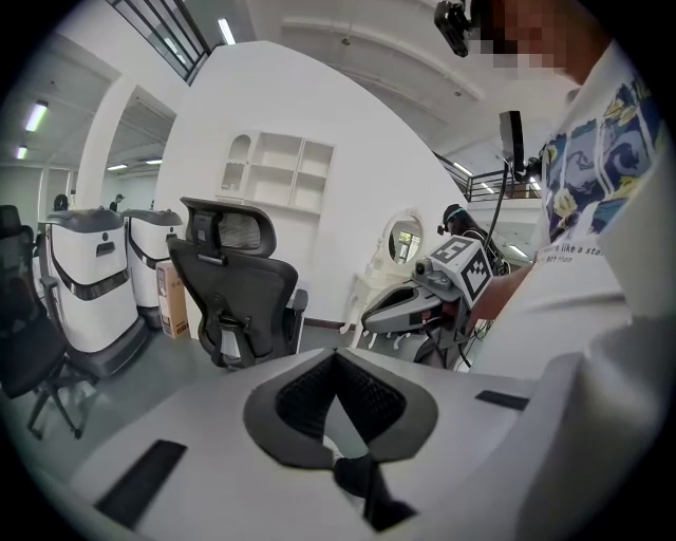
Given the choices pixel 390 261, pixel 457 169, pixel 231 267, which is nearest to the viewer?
pixel 231 267

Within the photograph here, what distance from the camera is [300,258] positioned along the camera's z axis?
1.62 metres

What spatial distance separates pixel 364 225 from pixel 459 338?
1.53 metres

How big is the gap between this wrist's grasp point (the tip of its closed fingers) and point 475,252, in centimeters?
18.6

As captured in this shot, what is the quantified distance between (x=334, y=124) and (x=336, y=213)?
96.8cm

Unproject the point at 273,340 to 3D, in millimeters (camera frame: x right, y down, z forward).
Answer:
(-307, 350, 721)

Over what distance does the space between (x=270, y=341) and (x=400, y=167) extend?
197.2 cm

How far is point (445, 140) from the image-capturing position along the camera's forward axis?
361.0 centimetres

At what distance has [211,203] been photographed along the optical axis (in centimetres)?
32.2

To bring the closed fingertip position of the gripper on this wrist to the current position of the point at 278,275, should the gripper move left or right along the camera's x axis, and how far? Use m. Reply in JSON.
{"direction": "left", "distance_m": 0.188}

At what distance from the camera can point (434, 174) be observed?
156.4cm

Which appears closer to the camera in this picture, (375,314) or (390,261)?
(375,314)

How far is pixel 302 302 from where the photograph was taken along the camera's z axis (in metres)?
0.95

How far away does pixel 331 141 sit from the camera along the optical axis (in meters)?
1.34

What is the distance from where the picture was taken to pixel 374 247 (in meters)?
1.69

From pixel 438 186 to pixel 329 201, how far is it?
4.497 ft

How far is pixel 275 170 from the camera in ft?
4.07

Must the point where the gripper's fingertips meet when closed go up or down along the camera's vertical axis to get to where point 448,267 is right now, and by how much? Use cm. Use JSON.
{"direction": "up", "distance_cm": 5.6}

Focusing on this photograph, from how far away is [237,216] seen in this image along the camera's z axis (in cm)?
38.3

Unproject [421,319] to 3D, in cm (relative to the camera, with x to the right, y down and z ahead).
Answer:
(11.1, 6.4, 18.4)

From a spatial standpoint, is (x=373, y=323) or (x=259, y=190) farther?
(x=259, y=190)

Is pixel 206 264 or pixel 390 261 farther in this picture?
pixel 390 261

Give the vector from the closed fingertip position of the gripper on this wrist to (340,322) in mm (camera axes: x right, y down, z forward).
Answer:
(58, 586, 1759)

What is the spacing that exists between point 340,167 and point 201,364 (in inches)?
87.51

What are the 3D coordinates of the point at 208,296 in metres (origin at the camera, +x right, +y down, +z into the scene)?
(-0.558, 0.117, 0.590)

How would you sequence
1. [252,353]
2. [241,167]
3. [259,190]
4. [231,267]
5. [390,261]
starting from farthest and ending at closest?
[390,261] → [259,190] → [241,167] → [252,353] → [231,267]

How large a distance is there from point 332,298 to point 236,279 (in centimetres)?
133.8
